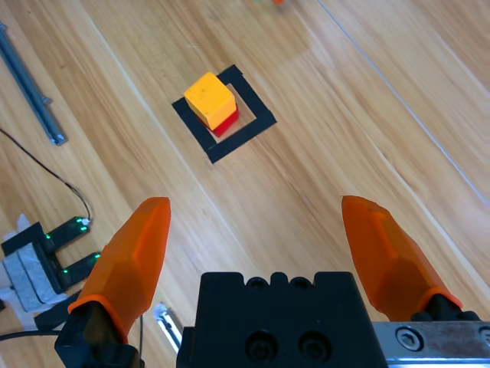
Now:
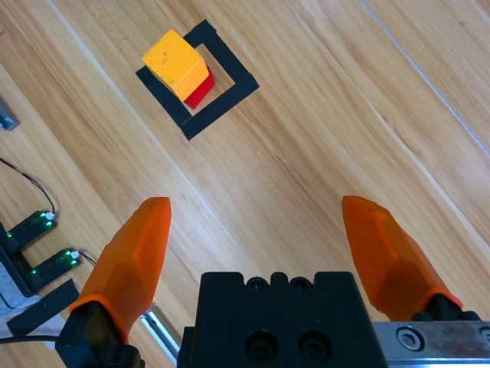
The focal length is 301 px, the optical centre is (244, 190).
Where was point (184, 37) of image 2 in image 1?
[219, 78]
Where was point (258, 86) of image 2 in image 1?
[276, 121]
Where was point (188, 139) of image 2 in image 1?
[212, 162]
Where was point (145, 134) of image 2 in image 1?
[175, 156]
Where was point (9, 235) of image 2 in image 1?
[48, 237]
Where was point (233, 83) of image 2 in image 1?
[255, 117]
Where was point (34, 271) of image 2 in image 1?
[65, 271]
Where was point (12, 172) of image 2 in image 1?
[56, 181]
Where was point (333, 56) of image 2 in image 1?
[341, 100]
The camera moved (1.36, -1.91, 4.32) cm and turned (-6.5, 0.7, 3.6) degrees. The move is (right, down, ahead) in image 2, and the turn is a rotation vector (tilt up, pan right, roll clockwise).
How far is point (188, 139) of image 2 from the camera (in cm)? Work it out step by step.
Same point in image 1: (212, 162)
Lens distortion: small
Corrected for the turn = (212, 162) rotated by (6.5, -0.7, -3.6) degrees = (205, 129)
Disparity in x = 205 − 188 = 17 px
Pixels from centre = 205 − 244 = -39 px
Depth = (focal length × move right − pixels from centre × move ahead) ÷ disparity = (301 × 1.36 − (-39) × 4.32) ÷ 17 = (409.36 − (-168.48)) ÷ 17 = 577.84 ÷ 17 = 34.0 cm
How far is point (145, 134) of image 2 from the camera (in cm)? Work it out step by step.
Same point in image 1: (175, 156)
Lens distortion: small
Corrected for the turn = (175, 156) rotated by (6.5, -0.7, -3.6) degrees = (167, 125)
Disparity in x = 167 − 145 = 22 px
Pixels from centre = 167 − 244 = -77 px
Depth = (focal length × move right − pixels from centre × move ahead) ÷ disparity = (301 × 1.36 − (-77) × 4.32) ÷ 22 = (409.36 − (-332.64)) ÷ 22 = 742 ÷ 22 = 33.7 cm
